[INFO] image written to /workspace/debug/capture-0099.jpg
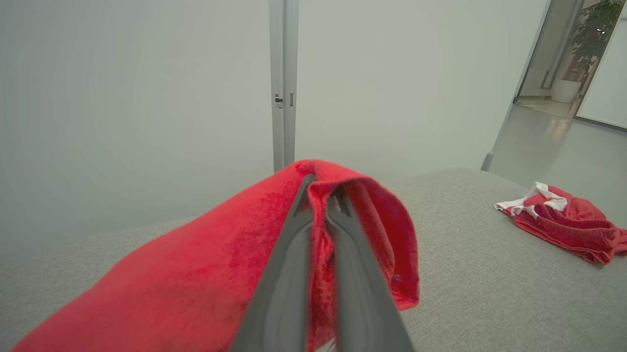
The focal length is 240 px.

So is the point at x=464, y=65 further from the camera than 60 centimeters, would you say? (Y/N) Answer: Y.
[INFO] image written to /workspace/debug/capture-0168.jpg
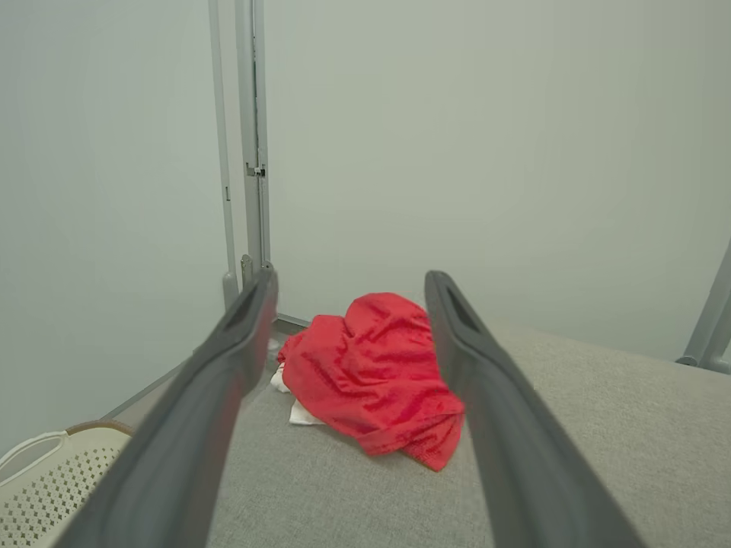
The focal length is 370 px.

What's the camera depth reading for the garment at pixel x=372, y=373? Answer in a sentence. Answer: Relative to the camera, the garment at pixel x=372, y=373 sits at a depth of 35.2 centimeters.
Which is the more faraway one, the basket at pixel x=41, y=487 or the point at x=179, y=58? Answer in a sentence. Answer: Between the basket at pixel x=41, y=487 and the point at x=179, y=58, the more distant from the lens is the point at x=179, y=58.
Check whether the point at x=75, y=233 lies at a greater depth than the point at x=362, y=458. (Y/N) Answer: Y.
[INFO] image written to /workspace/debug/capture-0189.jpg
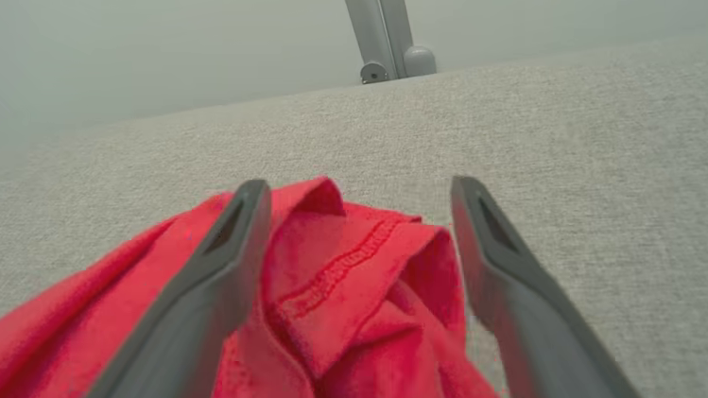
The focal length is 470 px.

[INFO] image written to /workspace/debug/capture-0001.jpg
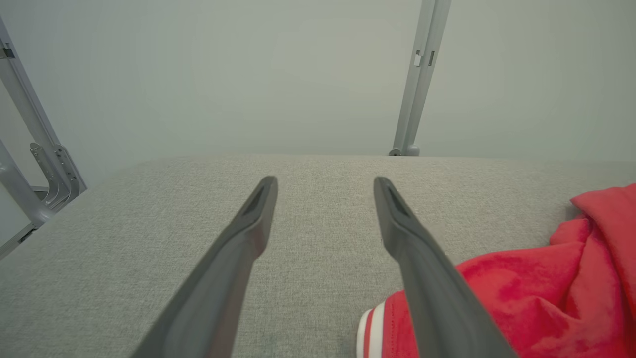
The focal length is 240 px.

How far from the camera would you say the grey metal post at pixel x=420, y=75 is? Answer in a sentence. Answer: From where the picture was taken, the grey metal post at pixel x=420, y=75 is about 61.3 centimeters away.
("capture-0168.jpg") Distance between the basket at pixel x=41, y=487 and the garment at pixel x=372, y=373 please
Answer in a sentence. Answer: The distance separating the basket at pixel x=41, y=487 and the garment at pixel x=372, y=373 is roughly 59.3 centimeters.
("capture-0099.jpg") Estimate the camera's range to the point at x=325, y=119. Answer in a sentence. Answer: The distance between the lens and the point at x=325, y=119 is 71.3 centimeters.
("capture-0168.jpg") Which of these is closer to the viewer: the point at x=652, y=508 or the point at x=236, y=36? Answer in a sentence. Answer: Of the point at x=236, y=36 and the point at x=652, y=508, the one nearer the lens is the point at x=652, y=508.
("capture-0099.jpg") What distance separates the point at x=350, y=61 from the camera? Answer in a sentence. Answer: The distance between the lens and the point at x=350, y=61 is 66.4 centimeters.
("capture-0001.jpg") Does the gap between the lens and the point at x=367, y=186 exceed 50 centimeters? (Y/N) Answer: N.
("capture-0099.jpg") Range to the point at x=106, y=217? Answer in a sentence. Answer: The camera sees the point at x=106, y=217 at a depth of 58.4 centimeters.
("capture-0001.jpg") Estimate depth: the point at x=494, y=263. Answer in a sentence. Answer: Relative to the camera, the point at x=494, y=263 sits at a depth of 17.8 centimeters.
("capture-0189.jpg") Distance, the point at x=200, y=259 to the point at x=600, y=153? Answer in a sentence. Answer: distance from the point at x=200, y=259 to the point at x=600, y=153 is roughly 17.6 centimeters
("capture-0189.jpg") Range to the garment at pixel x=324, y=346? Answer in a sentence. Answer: The depth of the garment at pixel x=324, y=346 is 10.7 centimeters.
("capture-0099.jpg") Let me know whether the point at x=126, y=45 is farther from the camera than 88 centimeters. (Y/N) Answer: N.
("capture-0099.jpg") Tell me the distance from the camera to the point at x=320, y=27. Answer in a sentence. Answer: The depth at the point at x=320, y=27 is 59.6 centimeters.
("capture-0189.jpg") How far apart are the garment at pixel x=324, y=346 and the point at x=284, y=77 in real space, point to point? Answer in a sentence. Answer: The actual distance between the garment at pixel x=324, y=346 and the point at x=284, y=77 is close to 58.0 centimeters.
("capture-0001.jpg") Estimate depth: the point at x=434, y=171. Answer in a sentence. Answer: The range from the camera to the point at x=434, y=171 is 35.3 centimeters.
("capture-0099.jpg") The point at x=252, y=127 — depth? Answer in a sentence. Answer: Measured from the camera, the point at x=252, y=127 is 63.0 centimeters away.
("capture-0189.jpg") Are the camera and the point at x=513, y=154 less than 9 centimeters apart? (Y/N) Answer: N.
